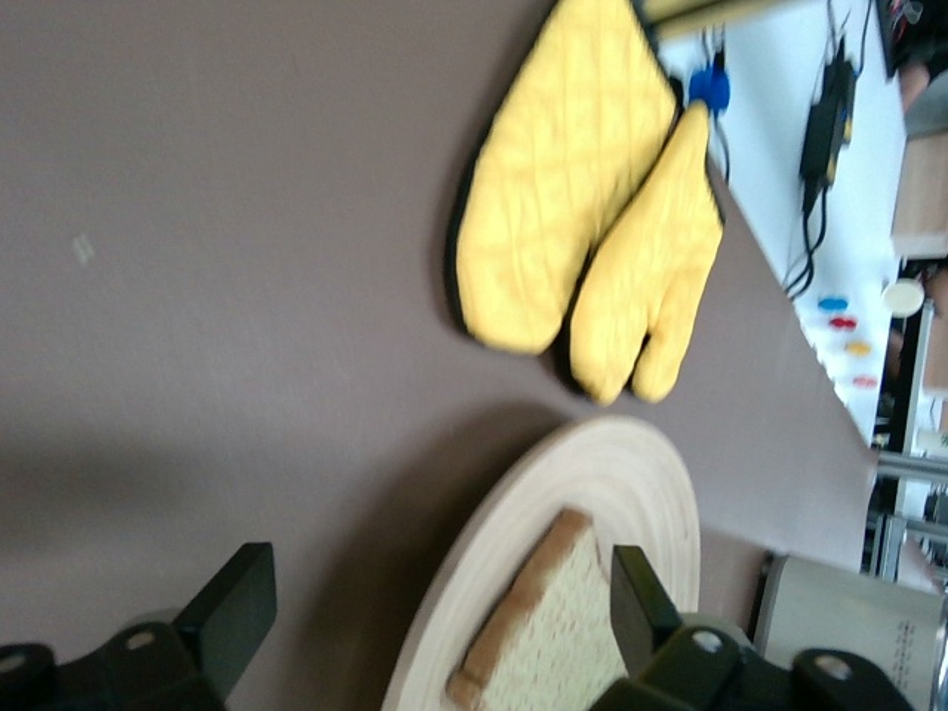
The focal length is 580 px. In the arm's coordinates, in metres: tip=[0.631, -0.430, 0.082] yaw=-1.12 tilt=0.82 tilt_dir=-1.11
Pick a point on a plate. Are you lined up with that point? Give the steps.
Plate: pixel (593, 474)
Spot straight below the gripper: (288, 511)
Offset right in the picture ≈ 0.172 m
Offset up in the picture ≈ -0.018 m, ignoring height (the point only appears above the landing spot because of the viewpoint)
Picture right, in the arm's axes = (cos(yaw), sin(yaw)) = (cos(-1.12), sin(-1.12)) = (0.436, -0.900)
Picture up, in the arm's axes = (-sin(yaw), cos(yaw)) = (0.900, 0.436)
Move = offset right × picture right + offset up × picture up = 0.172 × (0.436, -0.900) + (-0.018) × (0.900, 0.436) = (0.059, -0.163) m
Goal = tip + move = (0.631, -0.430) + (0.059, -0.163) = (0.690, -0.593) m
Distance to move = √(0.059² + (-0.163)²) = 0.173 m
Lined up (within 0.02 m)? 0.173 ≥ 0.02, so no
